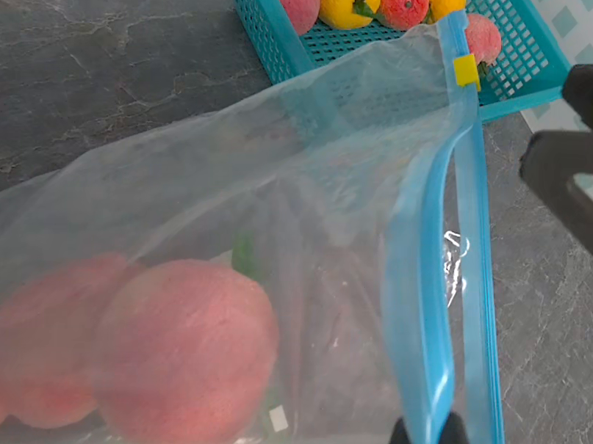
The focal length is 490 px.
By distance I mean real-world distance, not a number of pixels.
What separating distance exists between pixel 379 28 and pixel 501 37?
151mm

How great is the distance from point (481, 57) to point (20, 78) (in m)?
0.436

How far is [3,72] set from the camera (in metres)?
0.408

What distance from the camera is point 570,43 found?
591 millimetres

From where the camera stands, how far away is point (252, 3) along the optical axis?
0.433m

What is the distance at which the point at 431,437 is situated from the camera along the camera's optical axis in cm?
8.4

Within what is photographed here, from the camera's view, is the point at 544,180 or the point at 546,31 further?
the point at 546,31

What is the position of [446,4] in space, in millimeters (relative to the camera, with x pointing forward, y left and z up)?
(564, -183, 252)

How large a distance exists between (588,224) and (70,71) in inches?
15.89

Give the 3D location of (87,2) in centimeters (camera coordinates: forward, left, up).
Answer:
(45.3, 16.6, 17.4)

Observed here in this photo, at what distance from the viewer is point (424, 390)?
82 mm

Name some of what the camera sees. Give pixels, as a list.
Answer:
- bag (173, 167)
- yellow slider (466, 71)
- blue zipper (436, 276)
- peach (184, 351)

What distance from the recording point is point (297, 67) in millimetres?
368

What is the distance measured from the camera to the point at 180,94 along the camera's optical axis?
0.448m

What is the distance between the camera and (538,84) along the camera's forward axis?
0.544 m

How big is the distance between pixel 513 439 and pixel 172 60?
1.412ft
